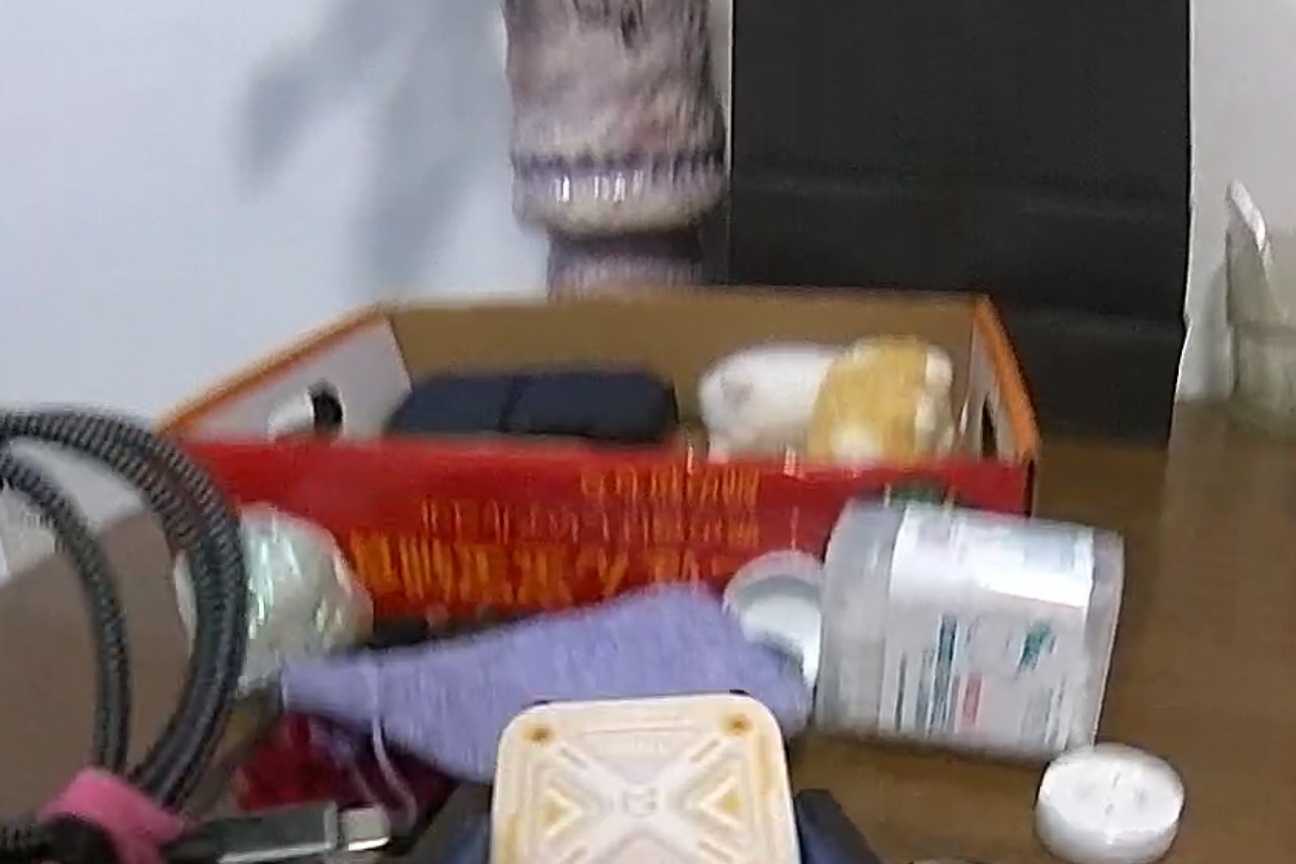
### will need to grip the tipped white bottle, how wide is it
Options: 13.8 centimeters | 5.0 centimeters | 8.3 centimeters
8.3 centimeters

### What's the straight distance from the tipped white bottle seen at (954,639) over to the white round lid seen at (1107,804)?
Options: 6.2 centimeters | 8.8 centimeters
6.2 centimeters

